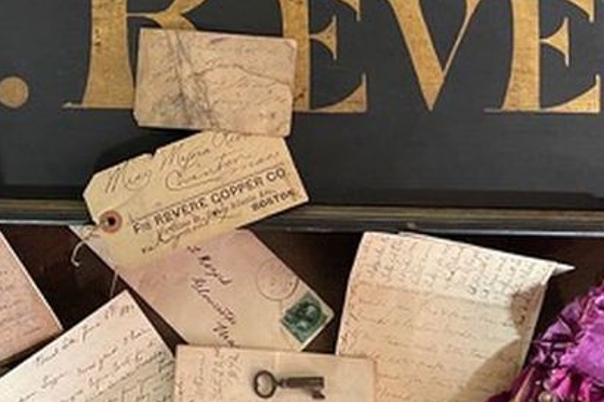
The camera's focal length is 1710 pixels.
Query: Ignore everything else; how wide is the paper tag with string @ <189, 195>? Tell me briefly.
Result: The width of the paper tag with string @ <189, 195> is 6 cm.
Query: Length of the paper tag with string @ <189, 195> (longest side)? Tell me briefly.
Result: The estimated length of the paper tag with string @ <189, 195> is 12 cm.
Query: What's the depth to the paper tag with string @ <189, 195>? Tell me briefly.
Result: The paper tag with string @ <189, 195> sits 97 cm from the camera.
